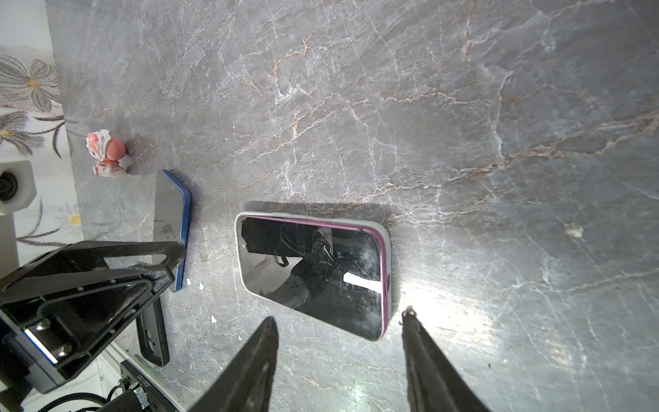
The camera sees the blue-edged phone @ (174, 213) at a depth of 28.2 centimeters.
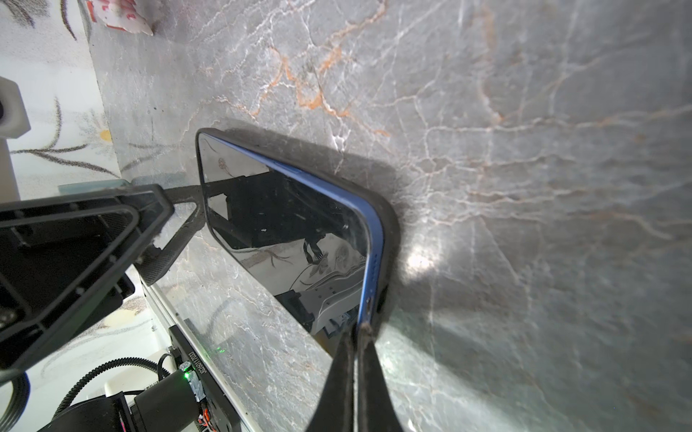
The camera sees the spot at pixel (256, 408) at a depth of 23.6 centimeters.
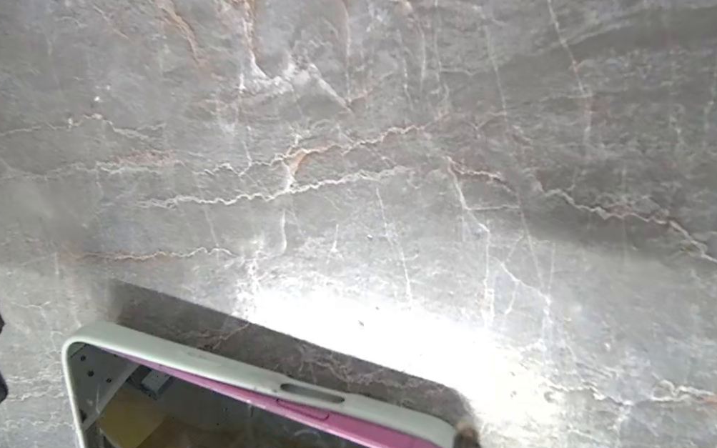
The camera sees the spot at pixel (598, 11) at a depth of 10.8 centimeters.
